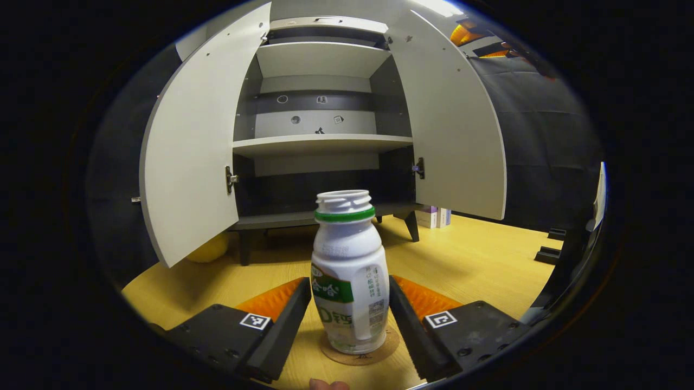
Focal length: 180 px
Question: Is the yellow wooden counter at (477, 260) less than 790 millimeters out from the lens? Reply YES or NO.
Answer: YES

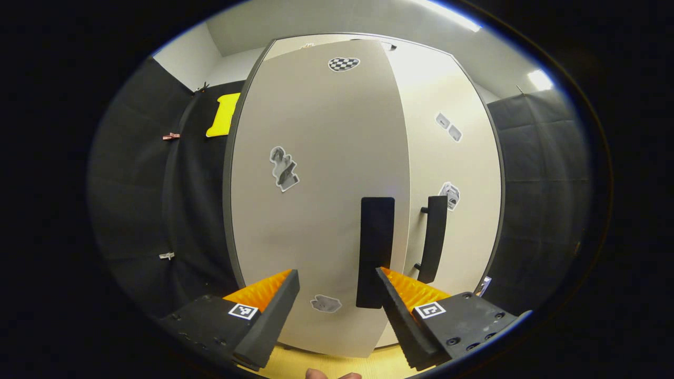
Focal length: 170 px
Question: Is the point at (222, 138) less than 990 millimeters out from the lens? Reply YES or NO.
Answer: YES

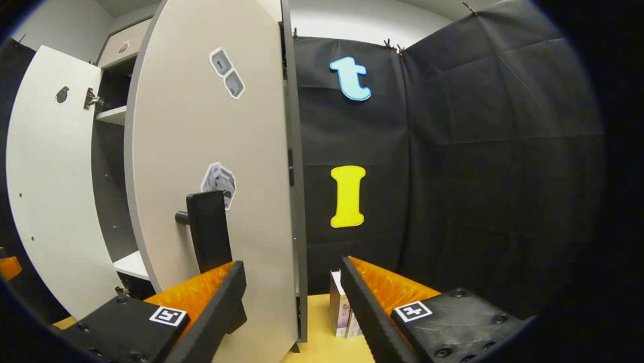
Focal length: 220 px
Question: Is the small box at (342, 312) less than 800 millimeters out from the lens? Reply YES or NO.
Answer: YES

